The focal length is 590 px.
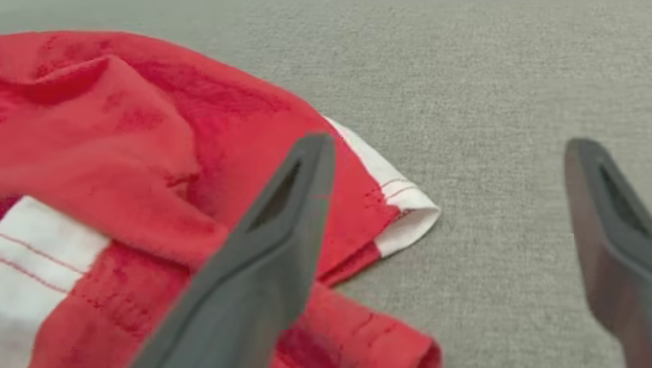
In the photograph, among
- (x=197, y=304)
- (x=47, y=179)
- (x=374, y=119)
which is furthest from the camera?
(x=374, y=119)

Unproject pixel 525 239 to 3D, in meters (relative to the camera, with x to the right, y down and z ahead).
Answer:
(0.065, 0.019, 0.187)

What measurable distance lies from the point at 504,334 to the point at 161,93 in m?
0.173

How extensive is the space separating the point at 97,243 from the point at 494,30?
0.727 feet

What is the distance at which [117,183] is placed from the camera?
179 millimetres

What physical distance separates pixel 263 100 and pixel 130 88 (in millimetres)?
51

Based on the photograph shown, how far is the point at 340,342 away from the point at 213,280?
0.256ft

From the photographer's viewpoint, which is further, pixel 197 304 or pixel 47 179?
pixel 47 179

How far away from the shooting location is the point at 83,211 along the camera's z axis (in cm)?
17.0

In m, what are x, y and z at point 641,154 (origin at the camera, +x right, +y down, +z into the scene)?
(0.117, -0.010, 0.201)

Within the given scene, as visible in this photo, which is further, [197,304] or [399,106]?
[399,106]

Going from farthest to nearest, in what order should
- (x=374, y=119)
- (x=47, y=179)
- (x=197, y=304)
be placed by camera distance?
(x=374, y=119) → (x=47, y=179) → (x=197, y=304)

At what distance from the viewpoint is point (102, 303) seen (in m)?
0.161

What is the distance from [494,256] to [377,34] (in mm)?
178

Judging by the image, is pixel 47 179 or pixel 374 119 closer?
pixel 47 179

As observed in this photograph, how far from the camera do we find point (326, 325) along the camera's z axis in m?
0.154

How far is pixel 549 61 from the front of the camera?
0.263m

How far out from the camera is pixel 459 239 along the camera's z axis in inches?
7.68

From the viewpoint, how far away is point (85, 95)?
0.269 metres

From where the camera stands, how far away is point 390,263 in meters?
0.195

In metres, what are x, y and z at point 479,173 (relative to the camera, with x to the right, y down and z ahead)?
(0.057, -0.004, 0.215)

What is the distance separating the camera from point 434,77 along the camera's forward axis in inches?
10.75

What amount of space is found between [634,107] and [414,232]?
0.110 meters
